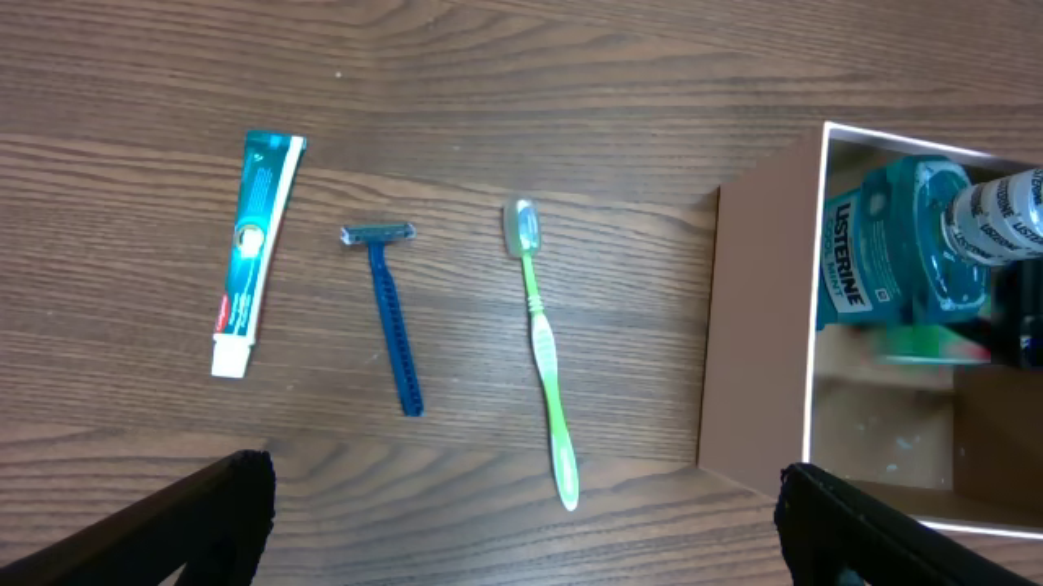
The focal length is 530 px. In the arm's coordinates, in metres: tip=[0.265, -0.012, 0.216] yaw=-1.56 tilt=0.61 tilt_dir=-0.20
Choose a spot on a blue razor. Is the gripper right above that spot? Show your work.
Blue razor: pixel (375, 236)
Spot straight below the gripper: (465, 401)
Error right in the picture ≈ -0.054 m
Error up in the picture ≈ 0.094 m
Picture right, in the arm's axes = (cos(yaw), sin(yaw)) = (cos(-1.56), sin(-1.56)) = (0.011, -1.000)
Picture up, in the arm's axes = (-sin(yaw), cos(yaw)) = (1.000, 0.011)
Move = error right · picture right + error up · picture up = -0.054 · (0.011, -1.000) + 0.094 · (1.000, 0.011) = (0.093, 0.055) m
Target = tip + move = (0.265, -0.012) + (0.093, 0.055) = (0.358, 0.043) m
Distance to move = √(0.093² + 0.055²) = 0.108 m
Lined up (within 0.02 m)? 0.108 ≥ 0.02, so no
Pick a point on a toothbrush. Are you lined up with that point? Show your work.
Toothbrush: pixel (519, 210)
Spot straight below the gripper: (465, 401)
Error right in the picture ≈ 0.028 m
Error up in the picture ≈ 0.113 m
Picture right, in the arm's axes = (cos(yaw), sin(yaw)) = (cos(-1.56), sin(-1.56)) = (0.011, -1.000)
Picture up, in the arm's axes = (-sin(yaw), cos(yaw)) = (1.000, 0.011)
Move = error right · picture right + error up · picture up = 0.028 · (0.011, -1.000) + 0.113 · (1.000, 0.011) = (0.113, -0.027) m
Target = tip + move = (0.265, -0.012) + (0.113, -0.027) = (0.378, -0.039) m
Distance to move = √(0.113² + (-0.027)²) = 0.116 m
Lined up (within 0.02 m)? 0.116 ≥ 0.02, so no
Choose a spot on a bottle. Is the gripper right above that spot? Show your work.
Bottle: pixel (921, 228)
Spot straight below the gripper: (465, 401)
Error right in the picture ≈ 0.190 m
Error up in the picture ≈ 0.082 m
Picture right, in the arm's axes = (cos(yaw), sin(yaw)) = (cos(-1.56), sin(-1.56)) = (0.011, -1.000)
Picture up, in the arm's axes = (-sin(yaw), cos(yaw)) = (1.000, 0.011)
Move = error right · picture right + error up · picture up = 0.190 · (0.011, -1.000) + 0.082 · (1.000, 0.011) = (0.084, -0.189) m
Target = tip + move = (0.265, -0.012) + (0.084, -0.189) = (0.349, -0.201) m
Distance to move = √(0.084² + (-0.189)²) = 0.207 m
Lined up (within 0.02 m)? 0.207 ≥ 0.02, so no
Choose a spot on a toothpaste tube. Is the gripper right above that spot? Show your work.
Toothpaste tube: pixel (272, 148)
Spot straight below the gripper: (465, 401)
Error right in the picture ≈ -0.116 m
Error up in the picture ≈ 0.146 m
Picture right, in the arm's axes = (cos(yaw), sin(yaw)) = (cos(-1.56), sin(-1.56)) = (0.011, -1.000)
Picture up, in the arm's axes = (-sin(yaw), cos(yaw)) = (1.000, 0.011)
Move = error right · picture right + error up · picture up = -0.116 · (0.011, -1.000) + 0.146 · (1.000, 0.011) = (0.145, 0.118) m
Target = tip + move = (0.265, -0.012) + (0.145, 0.118) = (0.410, 0.106) m
Distance to move = √(0.145² + 0.118²) = 0.187 m
Lined up (within 0.02 m)? 0.187 ≥ 0.02, so no
